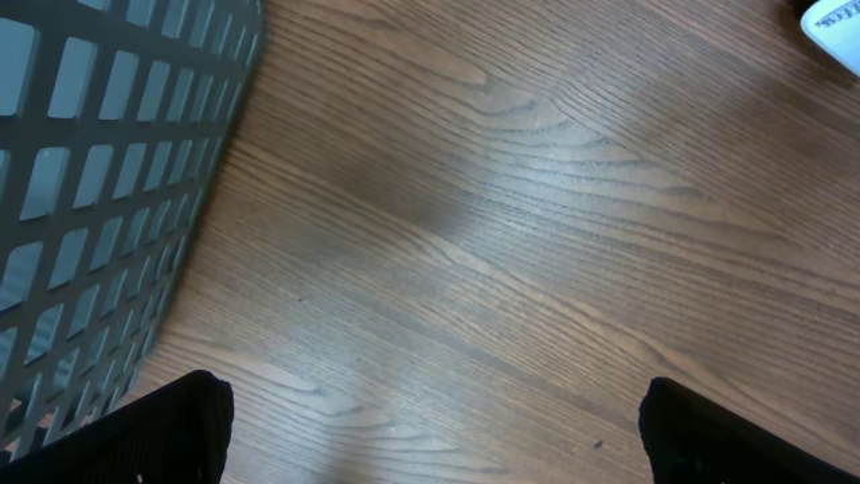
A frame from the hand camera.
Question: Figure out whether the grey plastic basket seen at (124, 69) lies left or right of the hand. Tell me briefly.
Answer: Confirmed: left.

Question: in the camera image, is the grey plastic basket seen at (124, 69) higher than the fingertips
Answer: Yes.

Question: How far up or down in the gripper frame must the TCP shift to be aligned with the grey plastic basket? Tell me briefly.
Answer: Shift 0.060 m up to line up.

